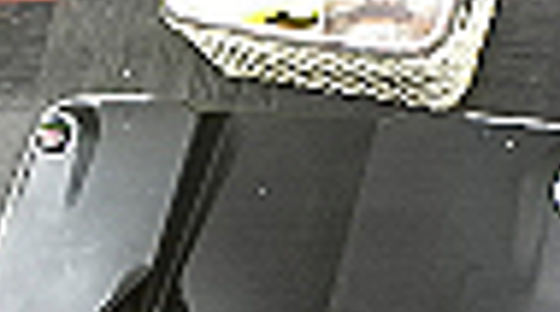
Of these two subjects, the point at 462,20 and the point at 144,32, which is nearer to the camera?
the point at 462,20

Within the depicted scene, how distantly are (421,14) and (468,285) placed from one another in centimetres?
38.8

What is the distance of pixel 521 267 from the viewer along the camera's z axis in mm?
376

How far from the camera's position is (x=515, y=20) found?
704 mm

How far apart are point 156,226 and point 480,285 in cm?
30.6

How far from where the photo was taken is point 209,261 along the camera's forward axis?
49.9 cm

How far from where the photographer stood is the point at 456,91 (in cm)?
67.1

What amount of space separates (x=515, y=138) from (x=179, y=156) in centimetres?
31.4

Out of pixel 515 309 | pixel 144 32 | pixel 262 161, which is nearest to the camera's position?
pixel 515 309

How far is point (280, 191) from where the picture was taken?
0.513 m

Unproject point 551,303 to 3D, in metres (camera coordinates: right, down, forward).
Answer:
(0.193, 0.105, 0.361)

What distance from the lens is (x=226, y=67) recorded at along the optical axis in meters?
0.821

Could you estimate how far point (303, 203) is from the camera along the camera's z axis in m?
0.499

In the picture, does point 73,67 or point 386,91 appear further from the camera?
point 73,67

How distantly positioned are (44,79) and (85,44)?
0.378 ft

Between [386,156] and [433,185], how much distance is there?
1.90 inches

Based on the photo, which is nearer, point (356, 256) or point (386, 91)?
point (356, 256)

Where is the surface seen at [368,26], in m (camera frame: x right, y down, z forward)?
(0.115, -0.167, 0.695)

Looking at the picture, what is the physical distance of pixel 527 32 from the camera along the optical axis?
0.694 m

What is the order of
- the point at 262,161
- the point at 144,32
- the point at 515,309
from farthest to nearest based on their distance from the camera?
the point at 144,32, the point at 262,161, the point at 515,309

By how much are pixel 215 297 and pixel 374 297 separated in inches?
6.36

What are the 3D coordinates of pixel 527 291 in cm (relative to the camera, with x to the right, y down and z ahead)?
(18.0, 9.9, 36.9)

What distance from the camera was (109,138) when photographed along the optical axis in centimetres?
57.5
